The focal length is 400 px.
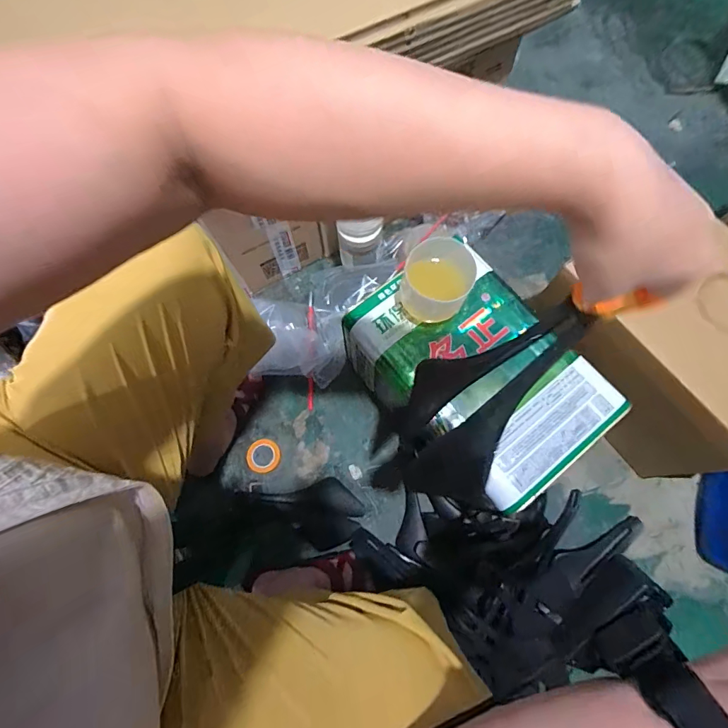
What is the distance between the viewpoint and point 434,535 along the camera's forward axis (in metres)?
0.68

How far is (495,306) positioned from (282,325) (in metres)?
0.39

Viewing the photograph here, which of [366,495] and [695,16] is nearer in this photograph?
[366,495]

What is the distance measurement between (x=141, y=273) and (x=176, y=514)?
1.573ft

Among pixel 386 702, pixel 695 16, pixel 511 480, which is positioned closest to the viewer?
pixel 386 702

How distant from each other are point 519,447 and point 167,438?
0.43 metres

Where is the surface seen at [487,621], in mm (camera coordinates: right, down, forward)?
(188, 394, 610)

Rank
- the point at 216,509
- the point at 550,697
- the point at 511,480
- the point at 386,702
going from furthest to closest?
the point at 216,509 > the point at 511,480 > the point at 386,702 > the point at 550,697

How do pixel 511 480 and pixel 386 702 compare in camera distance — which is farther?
pixel 511 480

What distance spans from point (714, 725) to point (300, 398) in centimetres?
68.1

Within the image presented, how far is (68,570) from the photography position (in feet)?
0.72

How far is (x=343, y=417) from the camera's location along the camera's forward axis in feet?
2.52

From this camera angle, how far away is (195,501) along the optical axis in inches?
28.64

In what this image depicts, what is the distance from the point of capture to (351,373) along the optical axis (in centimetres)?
77.2

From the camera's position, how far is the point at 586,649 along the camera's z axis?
228 millimetres

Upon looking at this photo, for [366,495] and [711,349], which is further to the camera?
[366,495]

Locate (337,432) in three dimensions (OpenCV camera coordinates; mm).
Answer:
(-51, 132, 765)

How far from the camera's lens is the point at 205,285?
0.41 metres

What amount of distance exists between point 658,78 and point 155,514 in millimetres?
1435

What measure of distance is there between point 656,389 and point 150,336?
2.159ft

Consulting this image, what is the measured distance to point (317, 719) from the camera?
293 mm

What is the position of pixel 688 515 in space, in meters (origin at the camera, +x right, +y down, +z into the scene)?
(0.589, 0.276, 0.725)

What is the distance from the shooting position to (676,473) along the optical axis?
2.081 feet
